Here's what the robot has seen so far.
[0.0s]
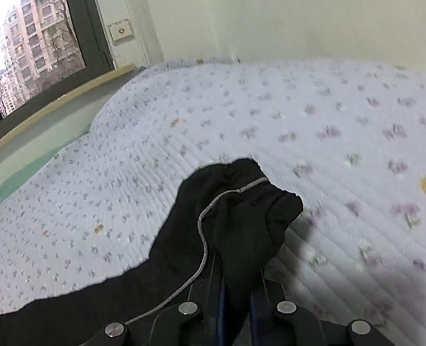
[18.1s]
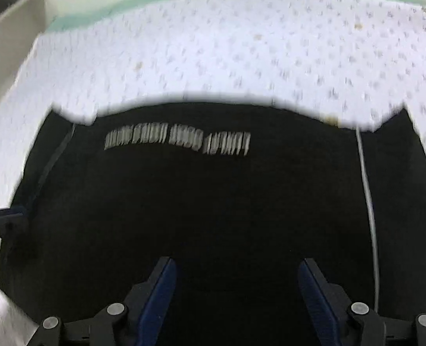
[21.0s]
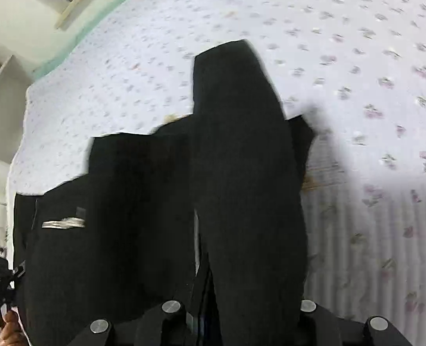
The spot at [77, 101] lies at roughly 0.628 m from the camera.
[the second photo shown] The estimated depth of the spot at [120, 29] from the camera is 0.632 m.
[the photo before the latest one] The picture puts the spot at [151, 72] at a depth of 0.452 m.
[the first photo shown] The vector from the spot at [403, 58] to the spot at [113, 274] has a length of 0.591 m.
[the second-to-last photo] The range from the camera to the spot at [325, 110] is 0.295 m.
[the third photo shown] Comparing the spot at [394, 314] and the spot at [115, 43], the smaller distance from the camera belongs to the spot at [394, 314].
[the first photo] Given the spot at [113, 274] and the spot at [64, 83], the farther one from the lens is the spot at [64, 83].
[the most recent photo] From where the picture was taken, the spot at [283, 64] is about 0.244 m away.
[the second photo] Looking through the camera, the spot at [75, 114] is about 0.463 m away.
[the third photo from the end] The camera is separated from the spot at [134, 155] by 0.480 m.
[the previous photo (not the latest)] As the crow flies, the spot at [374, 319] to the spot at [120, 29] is 0.850 m.
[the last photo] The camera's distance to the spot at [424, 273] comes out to 0.107 m.
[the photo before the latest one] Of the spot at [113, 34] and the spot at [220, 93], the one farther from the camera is the spot at [113, 34].
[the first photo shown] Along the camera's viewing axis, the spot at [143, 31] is 0.708 m out.
